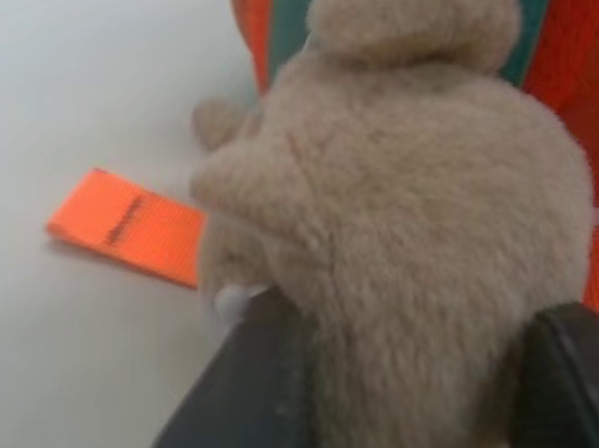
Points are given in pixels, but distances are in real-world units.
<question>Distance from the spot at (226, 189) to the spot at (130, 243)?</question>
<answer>80 mm.</answer>
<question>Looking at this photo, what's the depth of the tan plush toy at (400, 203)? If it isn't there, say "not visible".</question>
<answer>79 mm.</answer>
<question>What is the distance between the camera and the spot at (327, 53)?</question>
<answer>95 mm.</answer>
